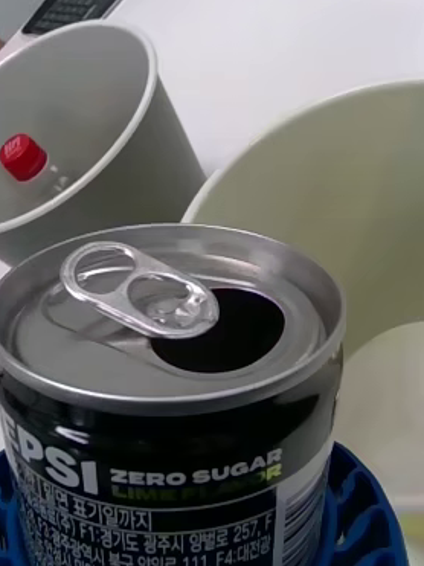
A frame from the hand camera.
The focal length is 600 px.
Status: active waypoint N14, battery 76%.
Q: Can you see whether the surface at (350, 258) or the surface at (206, 122) is farther from the camera?
A: The surface at (206, 122)
Q: Give me the range from the camera to the gray bin located at (99, 89). Roughly is fine.
A: 50 cm
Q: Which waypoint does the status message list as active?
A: The active waypoint is N14.
Q: Which one is deeper in the image, the spot located at (374, 197) or the surface at (106, 150)?
A: The surface at (106, 150)
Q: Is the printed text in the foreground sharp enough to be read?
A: Yes, most of the printed text in the foreground is readable, though the image is a little soft.
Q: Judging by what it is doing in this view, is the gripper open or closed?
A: The gripper's jaws can't be made out clearly enough in this view to say whether it is open or closed.
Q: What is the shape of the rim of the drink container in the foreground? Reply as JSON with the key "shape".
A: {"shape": "round"}
Q: Distance from the spot located at (374, 197) to the gray bin located at (99, 89)? Roughly is fine.
A: 26 cm
